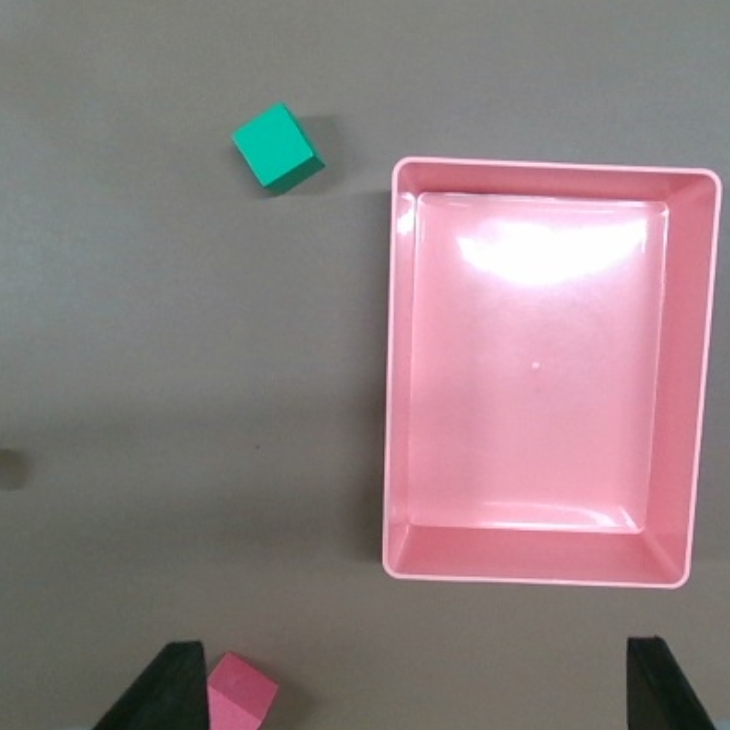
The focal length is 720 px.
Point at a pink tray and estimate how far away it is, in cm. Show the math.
Pixel: (553, 285)
Edges: (541, 581), (557, 165)
Apparent size = sqrt((557 - 541)^2 + (581 - 165)^2) = 416 px
Physical size: about 32.9 cm
Distance from the camera = focal length * physical size / apparent size = 720 * 32.9 / 416 = 56.9 cm
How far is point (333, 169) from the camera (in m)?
0.62
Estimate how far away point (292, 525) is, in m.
0.66
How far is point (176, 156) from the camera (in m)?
0.62
